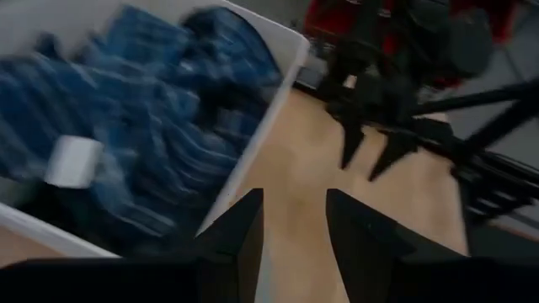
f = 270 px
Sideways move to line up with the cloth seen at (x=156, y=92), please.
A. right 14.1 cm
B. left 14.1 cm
B. left 14.1 cm

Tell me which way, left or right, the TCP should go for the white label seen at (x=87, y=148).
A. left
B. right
A. left

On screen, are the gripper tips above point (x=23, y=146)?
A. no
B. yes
A. no

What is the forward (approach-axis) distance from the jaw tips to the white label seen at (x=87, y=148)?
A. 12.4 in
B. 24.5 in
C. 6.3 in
C. 6.3 in

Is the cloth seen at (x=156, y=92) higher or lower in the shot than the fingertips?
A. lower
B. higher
B. higher

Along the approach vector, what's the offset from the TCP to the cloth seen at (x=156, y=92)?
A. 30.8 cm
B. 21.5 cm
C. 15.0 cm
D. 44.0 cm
B. 21.5 cm

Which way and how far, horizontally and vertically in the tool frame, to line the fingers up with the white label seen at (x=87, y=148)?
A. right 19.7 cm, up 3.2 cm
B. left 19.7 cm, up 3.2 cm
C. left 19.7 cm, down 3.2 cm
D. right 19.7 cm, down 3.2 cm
C. left 19.7 cm, down 3.2 cm

